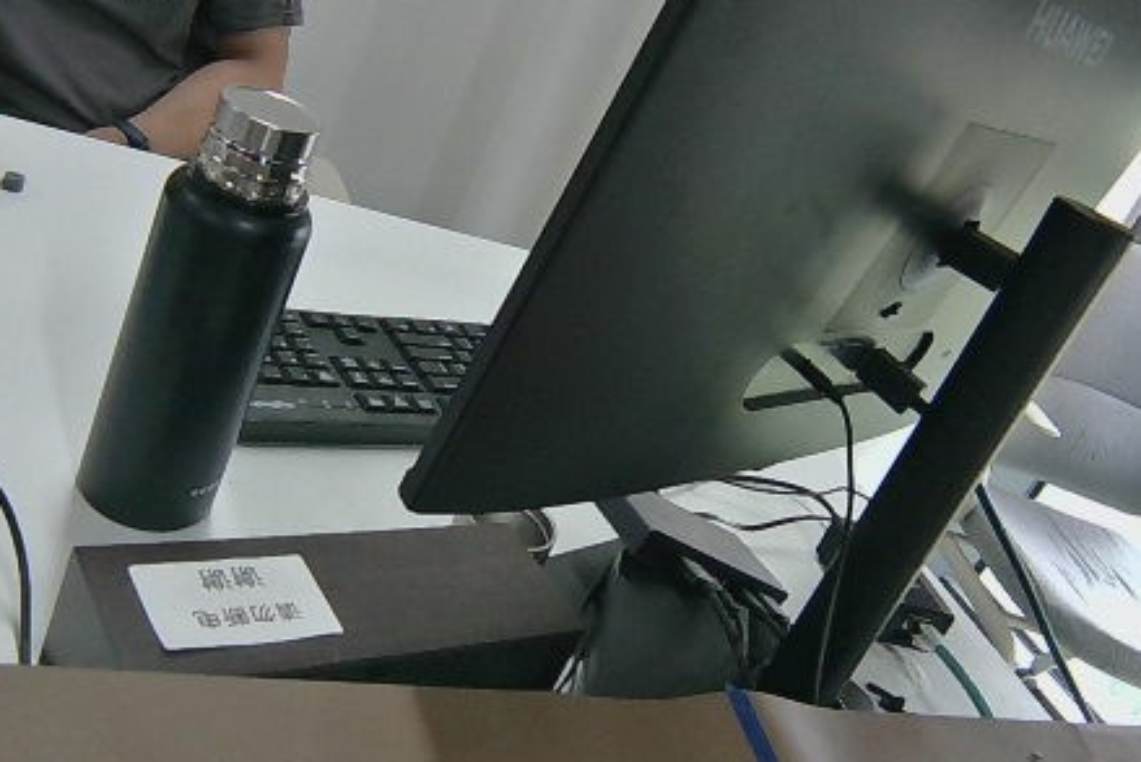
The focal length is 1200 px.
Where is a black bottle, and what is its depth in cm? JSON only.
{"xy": [232, 227], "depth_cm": 54.3}
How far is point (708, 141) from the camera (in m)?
0.434
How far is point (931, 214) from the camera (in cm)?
58.2
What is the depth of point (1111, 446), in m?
2.019
